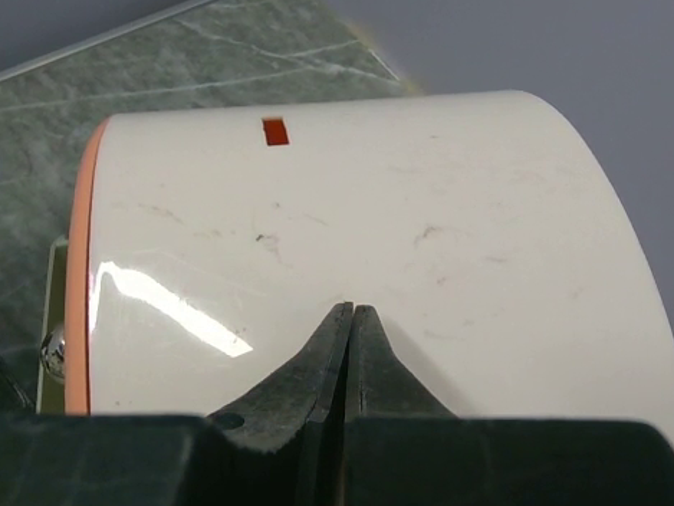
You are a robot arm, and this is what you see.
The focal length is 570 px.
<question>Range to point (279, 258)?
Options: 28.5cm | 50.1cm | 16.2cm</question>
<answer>16.2cm</answer>
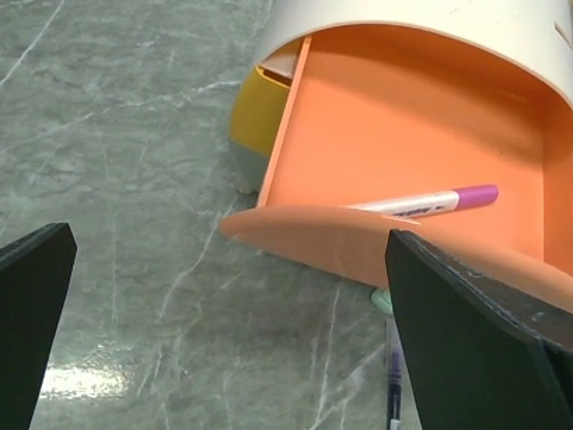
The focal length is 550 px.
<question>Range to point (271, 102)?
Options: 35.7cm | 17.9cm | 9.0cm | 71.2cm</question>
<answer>35.7cm</answer>
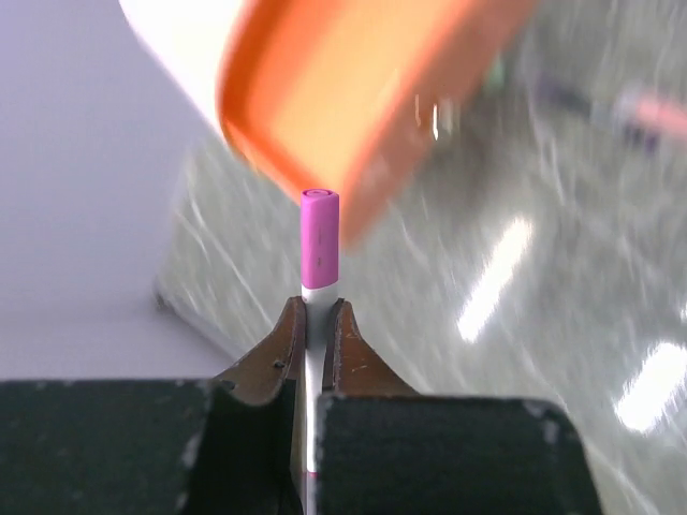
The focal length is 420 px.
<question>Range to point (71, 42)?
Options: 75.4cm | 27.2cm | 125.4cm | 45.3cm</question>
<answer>45.3cm</answer>
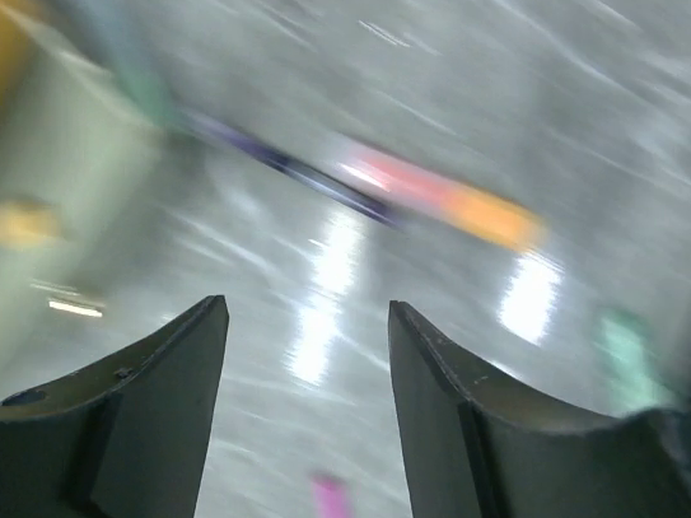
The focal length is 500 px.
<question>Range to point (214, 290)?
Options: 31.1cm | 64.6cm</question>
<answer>31.1cm</answer>
